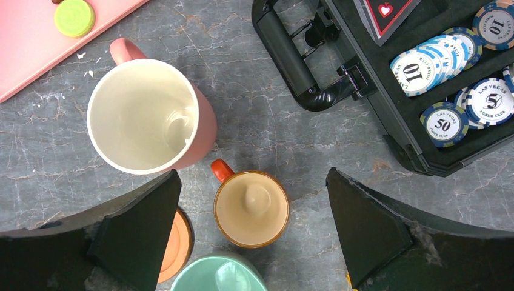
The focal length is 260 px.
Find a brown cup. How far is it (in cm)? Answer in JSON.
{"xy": [250, 200], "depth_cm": 27.0}
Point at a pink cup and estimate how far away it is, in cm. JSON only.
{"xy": [152, 127], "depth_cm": 25.3}
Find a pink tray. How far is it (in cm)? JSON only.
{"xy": [36, 48], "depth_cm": 30.0}
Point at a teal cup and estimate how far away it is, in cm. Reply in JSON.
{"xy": [222, 272], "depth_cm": 26.9}
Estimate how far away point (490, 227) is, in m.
0.256
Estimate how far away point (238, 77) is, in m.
0.284
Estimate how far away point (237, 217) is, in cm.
24.1
